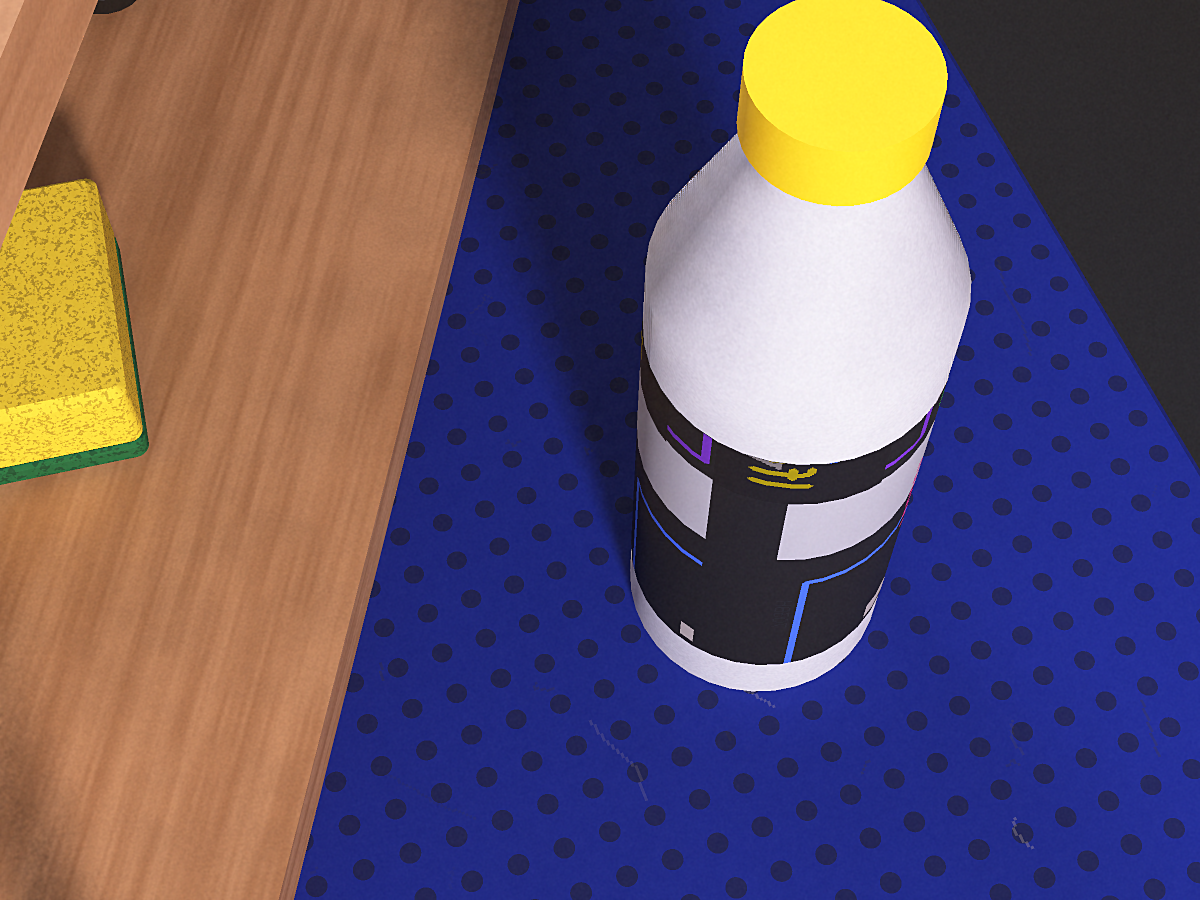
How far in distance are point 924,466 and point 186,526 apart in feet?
0.55

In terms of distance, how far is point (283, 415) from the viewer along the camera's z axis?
1.425 ft

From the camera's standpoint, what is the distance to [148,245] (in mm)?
457

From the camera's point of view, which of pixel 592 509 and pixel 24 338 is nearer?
pixel 24 338

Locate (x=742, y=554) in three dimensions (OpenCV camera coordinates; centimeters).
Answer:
(2.7, 2.0, 36.2)

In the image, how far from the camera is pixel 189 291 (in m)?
0.45

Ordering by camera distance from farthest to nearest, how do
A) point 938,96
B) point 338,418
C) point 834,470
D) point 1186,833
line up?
1. point 338,418
2. point 1186,833
3. point 834,470
4. point 938,96

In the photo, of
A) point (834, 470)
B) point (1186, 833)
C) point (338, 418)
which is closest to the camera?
point (834, 470)

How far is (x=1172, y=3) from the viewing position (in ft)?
5.60

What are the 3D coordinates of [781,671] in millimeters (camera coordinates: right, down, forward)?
(39, 47, 410)

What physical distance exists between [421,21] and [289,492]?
0.14m

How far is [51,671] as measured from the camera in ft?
1.32

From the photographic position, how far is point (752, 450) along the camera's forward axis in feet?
1.07

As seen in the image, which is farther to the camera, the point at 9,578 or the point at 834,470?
the point at 9,578

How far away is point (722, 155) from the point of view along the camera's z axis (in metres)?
0.31

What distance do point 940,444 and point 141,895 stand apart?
0.20 meters

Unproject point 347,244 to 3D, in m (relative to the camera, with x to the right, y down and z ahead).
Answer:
(-0.060, -0.049, 0.457)

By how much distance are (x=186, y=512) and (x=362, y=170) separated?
10.0cm

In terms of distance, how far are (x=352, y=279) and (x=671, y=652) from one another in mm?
117

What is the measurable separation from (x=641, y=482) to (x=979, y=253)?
14.2 centimetres

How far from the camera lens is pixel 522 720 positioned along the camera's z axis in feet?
1.36

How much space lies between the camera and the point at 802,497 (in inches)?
13.35
